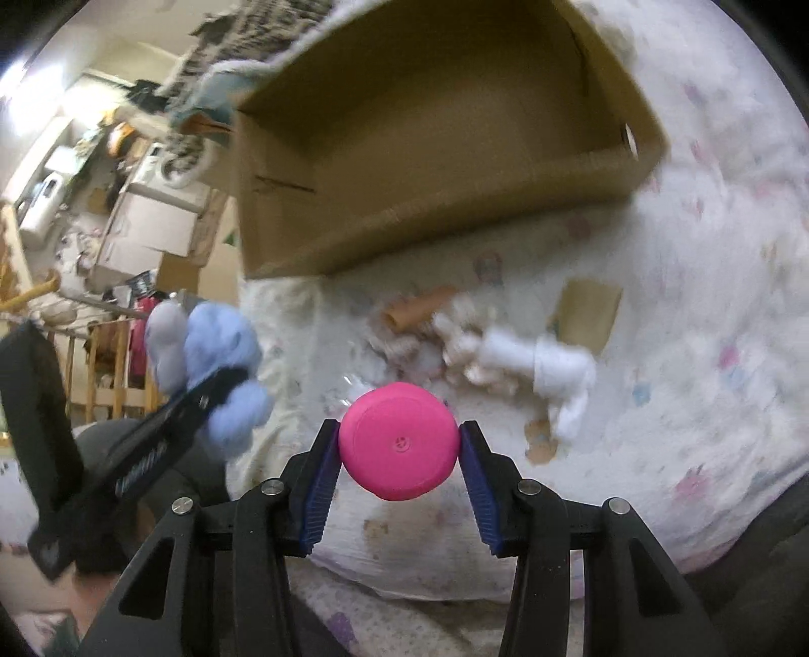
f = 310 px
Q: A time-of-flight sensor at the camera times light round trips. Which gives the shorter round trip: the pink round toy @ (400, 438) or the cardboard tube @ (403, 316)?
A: the pink round toy
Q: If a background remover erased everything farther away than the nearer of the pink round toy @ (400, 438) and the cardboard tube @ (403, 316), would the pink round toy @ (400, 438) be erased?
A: no
